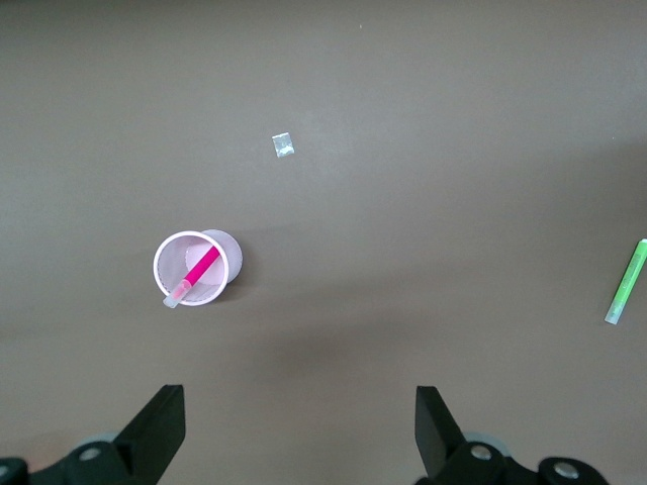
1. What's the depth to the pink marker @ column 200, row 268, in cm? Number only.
50.1
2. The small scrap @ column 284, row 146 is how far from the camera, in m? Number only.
0.539
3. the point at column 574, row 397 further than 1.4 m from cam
no
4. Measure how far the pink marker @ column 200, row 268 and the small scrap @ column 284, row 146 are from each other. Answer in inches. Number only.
7.9
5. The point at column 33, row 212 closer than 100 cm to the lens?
yes
